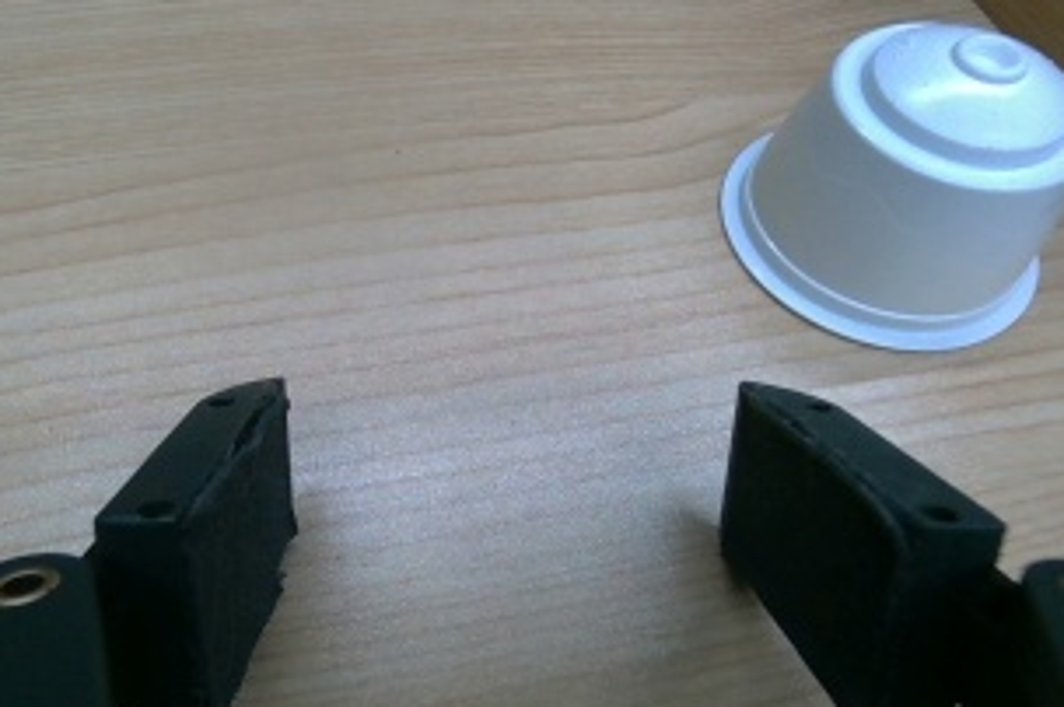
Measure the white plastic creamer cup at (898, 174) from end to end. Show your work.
True size ≈ 4.1 cm
Edges: (787, 127), (1044, 237)
Apparent size = √((1044 - 787)² + (237 - 127)²) = 280 px
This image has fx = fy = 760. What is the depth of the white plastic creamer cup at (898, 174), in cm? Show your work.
Depth = focal length · true size / apparent size = 760 · 4.1 / 280 = 11.1 cm
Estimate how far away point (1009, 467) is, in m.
0.115
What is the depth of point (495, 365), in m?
0.123
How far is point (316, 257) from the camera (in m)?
0.134
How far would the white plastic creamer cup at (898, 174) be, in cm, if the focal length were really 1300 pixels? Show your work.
Depth = focal length · true size / apparent size = 1300 · 4.1 / 280 = 19.0 cm
